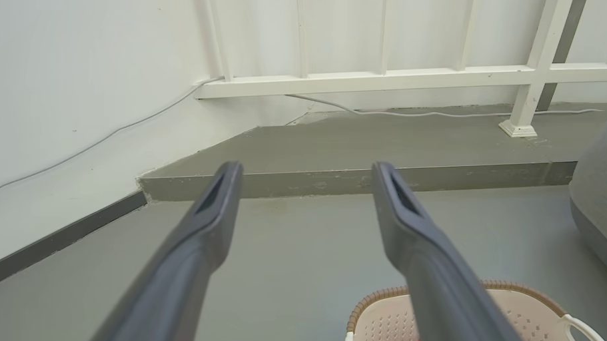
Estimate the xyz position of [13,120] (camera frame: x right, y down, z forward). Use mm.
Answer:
(-537, -91, 568)

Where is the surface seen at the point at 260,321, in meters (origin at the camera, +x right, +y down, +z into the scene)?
(-0.074, 0.262, 0.575)

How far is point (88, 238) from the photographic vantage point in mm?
748

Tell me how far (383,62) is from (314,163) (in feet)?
0.975

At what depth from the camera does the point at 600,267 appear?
0.621 meters

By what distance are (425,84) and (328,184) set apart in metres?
0.343

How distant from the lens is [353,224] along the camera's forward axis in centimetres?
74.8

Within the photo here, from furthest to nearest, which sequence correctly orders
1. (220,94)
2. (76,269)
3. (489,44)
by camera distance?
(489,44) > (220,94) > (76,269)

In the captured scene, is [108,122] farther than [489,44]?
No

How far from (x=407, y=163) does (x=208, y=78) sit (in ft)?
1.776

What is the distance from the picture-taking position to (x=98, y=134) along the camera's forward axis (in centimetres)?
68.3

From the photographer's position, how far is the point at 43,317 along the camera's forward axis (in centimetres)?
58.9

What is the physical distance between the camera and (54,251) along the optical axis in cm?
71.4

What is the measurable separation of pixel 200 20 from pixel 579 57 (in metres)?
1.107

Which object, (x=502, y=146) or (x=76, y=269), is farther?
(x=502, y=146)

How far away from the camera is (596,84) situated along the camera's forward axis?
1015mm

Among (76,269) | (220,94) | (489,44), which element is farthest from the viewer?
(489,44)

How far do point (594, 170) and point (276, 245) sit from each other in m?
0.611

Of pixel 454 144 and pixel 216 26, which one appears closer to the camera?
pixel 216 26

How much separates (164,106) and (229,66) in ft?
0.609

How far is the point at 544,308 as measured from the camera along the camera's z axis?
1.413ft

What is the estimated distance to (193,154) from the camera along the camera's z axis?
0.877 metres

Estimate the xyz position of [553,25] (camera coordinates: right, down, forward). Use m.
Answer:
(0.576, -0.334, 0.726)
